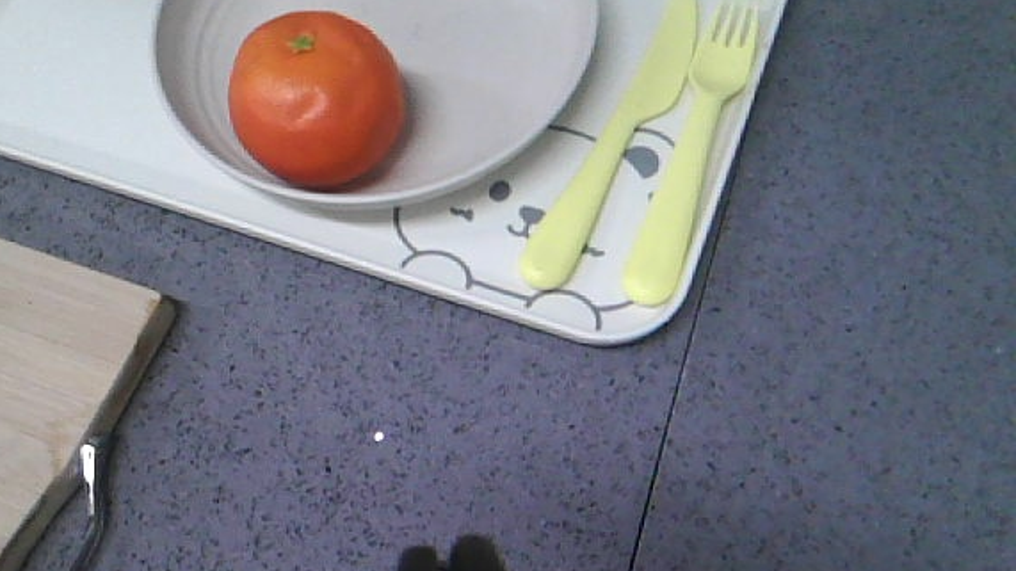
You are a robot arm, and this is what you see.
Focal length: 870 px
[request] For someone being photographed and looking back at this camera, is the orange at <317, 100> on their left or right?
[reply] Right
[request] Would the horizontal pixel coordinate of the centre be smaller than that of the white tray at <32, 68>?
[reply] No
